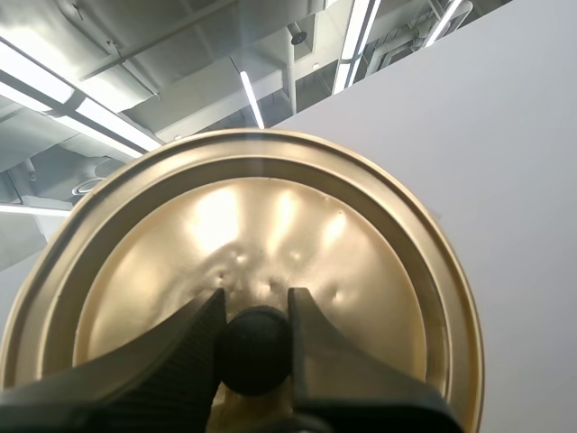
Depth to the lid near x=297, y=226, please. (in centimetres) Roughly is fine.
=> 14 centimetres
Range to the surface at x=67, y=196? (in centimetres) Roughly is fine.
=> 350 centimetres
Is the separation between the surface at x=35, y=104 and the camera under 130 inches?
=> Yes
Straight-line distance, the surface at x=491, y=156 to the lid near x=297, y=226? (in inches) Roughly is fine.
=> 12 inches
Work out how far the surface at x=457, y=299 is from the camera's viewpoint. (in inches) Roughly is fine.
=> 5 inches
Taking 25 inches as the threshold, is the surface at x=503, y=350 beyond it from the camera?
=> No
